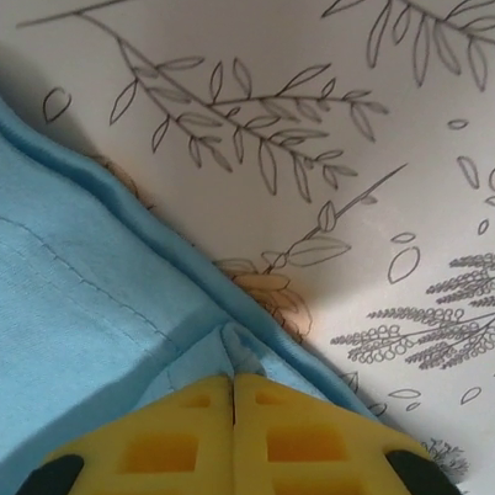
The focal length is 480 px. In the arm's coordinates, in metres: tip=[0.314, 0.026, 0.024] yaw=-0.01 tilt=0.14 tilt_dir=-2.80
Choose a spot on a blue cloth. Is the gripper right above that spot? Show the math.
Blue cloth: pixel (14, 304)
Spot straight below the gripper: (236, 371)
Error right in the image: about -0.047 m
Error up in the image: about 0.012 m
Image right, in the arm's axes = (cos(yaw), sin(yaw)) = (cos(-0.01), sin(-0.01)) = (1.000, -0.010)
Image up, in the arm's axes = (-sin(yaw), cos(yaw)) = (0.010, 1.000)
Move = error right * image right + error up * image up = -0.047 * (1.000, -0.010) + 0.012 * (0.010, 1.000) = (-0.047, 0.012) m
Target = tip + move = (0.314, 0.026) + (-0.047, 0.012) = (0.267, 0.038) m
Distance to move = sqrt((-0.047)^2 + 0.012^2) = 0.049 m
Lined up (within 0.02 m)? 0.049 >= 0.02, so no
